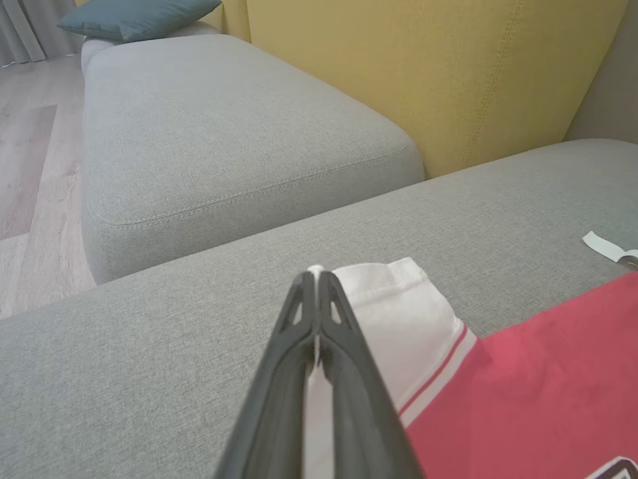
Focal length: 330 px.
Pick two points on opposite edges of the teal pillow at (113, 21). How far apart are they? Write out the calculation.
Actual span ≈ 53.0 cm
Endpoints: (59, 21), (194, 21)
Span in pixels = 194 - 59 = 135 px
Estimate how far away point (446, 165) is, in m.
0.61
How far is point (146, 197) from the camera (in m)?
0.42
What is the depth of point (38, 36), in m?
2.43
